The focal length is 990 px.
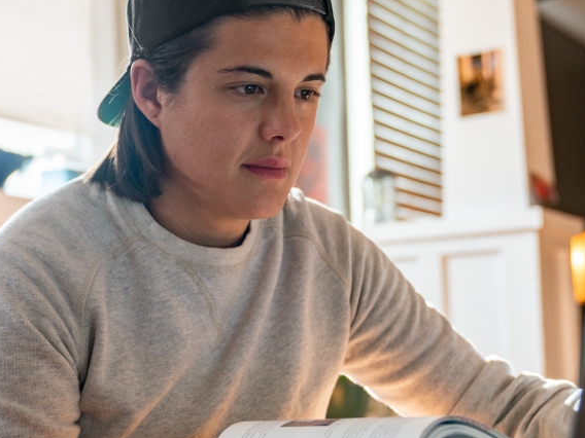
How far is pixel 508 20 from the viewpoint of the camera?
3.21 meters

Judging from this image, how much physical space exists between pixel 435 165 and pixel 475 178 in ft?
2.81

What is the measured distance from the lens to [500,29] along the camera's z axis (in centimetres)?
323

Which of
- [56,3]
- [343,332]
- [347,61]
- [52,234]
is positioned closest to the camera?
[52,234]

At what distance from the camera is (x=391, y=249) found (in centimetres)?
328

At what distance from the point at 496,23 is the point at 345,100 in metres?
0.69

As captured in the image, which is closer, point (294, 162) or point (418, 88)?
point (294, 162)

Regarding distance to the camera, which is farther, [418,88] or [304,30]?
[418,88]

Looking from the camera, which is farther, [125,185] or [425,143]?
[425,143]

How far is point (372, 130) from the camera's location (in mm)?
3726

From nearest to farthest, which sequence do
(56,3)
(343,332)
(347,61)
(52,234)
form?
(52,234)
(343,332)
(56,3)
(347,61)

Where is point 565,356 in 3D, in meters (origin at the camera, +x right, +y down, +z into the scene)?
(0.86, 0.44, 3.17)

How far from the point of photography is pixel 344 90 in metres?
3.72

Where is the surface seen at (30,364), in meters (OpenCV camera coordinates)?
(-0.25, 0.14, 0.93)

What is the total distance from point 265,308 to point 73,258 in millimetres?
255

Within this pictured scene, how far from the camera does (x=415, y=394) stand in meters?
1.29

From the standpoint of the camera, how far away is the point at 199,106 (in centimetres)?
114

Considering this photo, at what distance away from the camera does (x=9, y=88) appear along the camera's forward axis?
2.73 metres

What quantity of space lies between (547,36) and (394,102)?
2.29 metres

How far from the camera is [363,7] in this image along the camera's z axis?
12.3ft

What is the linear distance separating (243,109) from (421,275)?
7.04 ft

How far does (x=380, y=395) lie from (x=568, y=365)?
2004 mm

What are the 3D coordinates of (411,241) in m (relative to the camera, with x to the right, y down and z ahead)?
(0.38, 0.07, 3.21)
